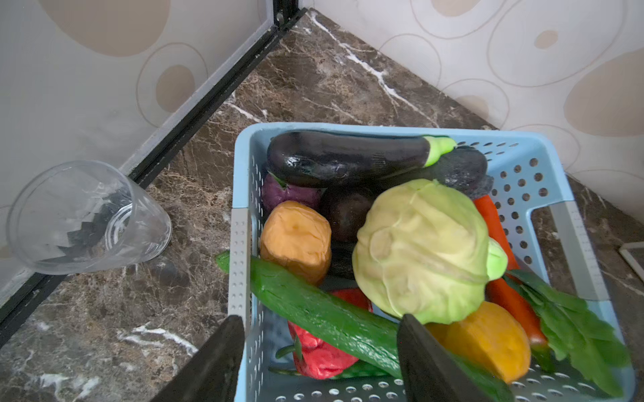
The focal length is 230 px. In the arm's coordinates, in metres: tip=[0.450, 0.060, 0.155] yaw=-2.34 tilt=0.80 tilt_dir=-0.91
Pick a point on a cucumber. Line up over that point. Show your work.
Cucumber: at (314, 309)
Spot straight below the gripper: (304, 314)
Offset right in the picture: about 0.007 m
Offset up in the picture: about 0.003 m
Picture right, in the arm's axes = (cos(yaw), sin(yaw)) = (cos(-2.34), sin(-2.34)) = (-0.696, -0.718)
Picture up, in the arm's axes = (-sin(yaw), cos(yaw)) = (0.718, -0.696)
Move = offset right * picture right + offset up * picture up = 0.007 * (-0.696, -0.718) + 0.003 * (0.718, -0.696) = (-0.003, -0.007) m
Target = tip + move = (0.450, 0.060) + (-0.003, -0.007) = (0.447, 0.053) m
Distance to move = sqrt((-0.003)^2 + (-0.007)^2) = 0.008 m
Lined up before moving (within 0.02 m)? 0.008 < 0.02, so yes
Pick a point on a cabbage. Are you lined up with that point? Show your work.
Cabbage: at (421, 251)
Spot straight below the gripper: (304, 314)
Offset right in the picture: about 0.063 m
Offset up in the picture: about 0.034 m
Picture right, in the arm's axes = (cos(yaw), sin(yaw)) = (cos(-2.34), sin(-2.34)) = (-0.696, -0.718)
Picture up, in the arm's axes = (-sin(yaw), cos(yaw)) = (0.718, -0.696)
Move = offset right * picture right + offset up * picture up = 0.063 * (-0.696, -0.718) + 0.034 * (0.718, -0.696) = (-0.019, -0.069) m
Target = tip + move = (0.450, 0.060) + (-0.019, -0.069) = (0.431, -0.009) m
Distance to move = sqrt((-0.019)^2 + (-0.069)^2) = 0.072 m
Lined up (within 0.02 m)? 0.072 >= 0.02, so no
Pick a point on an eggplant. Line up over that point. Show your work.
Eggplant: at (348, 157)
Spot straight below the gripper: (304, 314)
Offset right in the picture: about 0.032 m
Offset up in the picture: about 0.105 m
Picture right, in the arm's axes = (cos(yaw), sin(yaw)) = (cos(-2.34), sin(-2.34)) = (-0.696, -0.718)
Picture up, in the arm's axes = (-sin(yaw), cos(yaw)) = (0.718, -0.696)
Move = offset right * picture right + offset up * picture up = 0.032 * (-0.696, -0.718) + 0.105 * (0.718, -0.696) = (0.053, -0.096) m
Target = tip + move = (0.450, 0.060) + (0.053, -0.096) = (0.503, -0.036) m
Distance to move = sqrt(0.053^2 + (-0.096)^2) = 0.110 m
Lined up before moving (within 0.02 m)? 0.110 >= 0.02, so no
